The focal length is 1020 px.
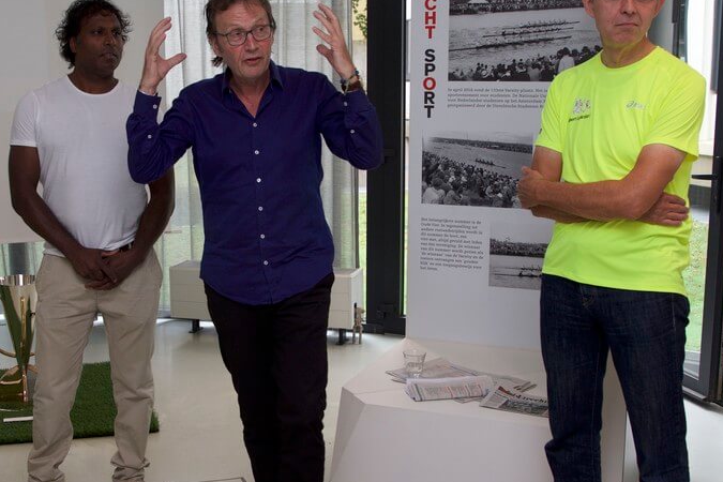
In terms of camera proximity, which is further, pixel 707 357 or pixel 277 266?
pixel 707 357

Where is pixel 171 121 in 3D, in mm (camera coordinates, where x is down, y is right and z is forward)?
(-322, -510, 2724)

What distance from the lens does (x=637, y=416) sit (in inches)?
101

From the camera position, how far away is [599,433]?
2.81 m

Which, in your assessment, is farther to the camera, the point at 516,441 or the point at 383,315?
the point at 383,315

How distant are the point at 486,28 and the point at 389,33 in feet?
7.01

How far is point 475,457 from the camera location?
3166 mm

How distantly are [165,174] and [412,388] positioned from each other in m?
1.03

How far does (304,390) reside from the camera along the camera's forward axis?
2.70m

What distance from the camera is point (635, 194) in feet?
8.01

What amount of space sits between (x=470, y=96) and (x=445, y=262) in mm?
566

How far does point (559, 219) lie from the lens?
8.76 ft

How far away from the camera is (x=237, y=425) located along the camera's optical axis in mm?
4206

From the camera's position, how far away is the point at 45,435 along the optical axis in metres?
3.16

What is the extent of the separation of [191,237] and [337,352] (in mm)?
1256

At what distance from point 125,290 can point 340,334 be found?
2498 millimetres

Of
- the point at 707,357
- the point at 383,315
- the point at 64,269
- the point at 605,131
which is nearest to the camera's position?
the point at 605,131

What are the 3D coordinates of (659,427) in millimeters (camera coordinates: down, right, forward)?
(450, 712, 2540)

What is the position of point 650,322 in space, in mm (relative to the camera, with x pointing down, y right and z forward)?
(195, 684, 2512)

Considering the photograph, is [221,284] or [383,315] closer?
[221,284]

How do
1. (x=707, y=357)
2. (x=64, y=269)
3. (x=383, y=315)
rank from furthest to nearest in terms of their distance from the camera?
(x=383, y=315)
(x=707, y=357)
(x=64, y=269)

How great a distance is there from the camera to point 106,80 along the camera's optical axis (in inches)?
123

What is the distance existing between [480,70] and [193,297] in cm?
279
